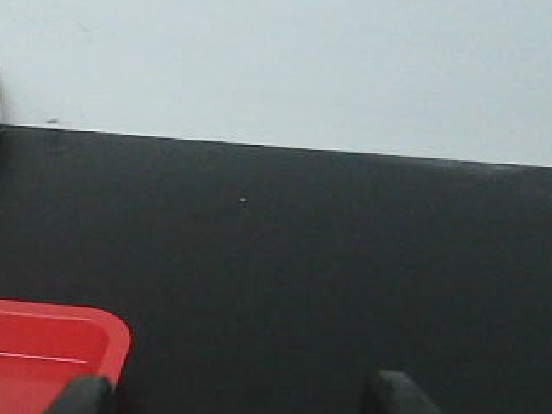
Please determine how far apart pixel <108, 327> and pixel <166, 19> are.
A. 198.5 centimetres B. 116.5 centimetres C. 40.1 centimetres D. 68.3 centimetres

C

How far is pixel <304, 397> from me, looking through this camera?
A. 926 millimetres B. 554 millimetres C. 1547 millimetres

B

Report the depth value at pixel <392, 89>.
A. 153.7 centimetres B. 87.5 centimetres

B

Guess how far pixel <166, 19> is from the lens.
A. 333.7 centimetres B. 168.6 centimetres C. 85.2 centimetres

C

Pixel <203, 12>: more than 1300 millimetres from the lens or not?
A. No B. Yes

A

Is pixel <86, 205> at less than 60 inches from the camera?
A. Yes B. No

A

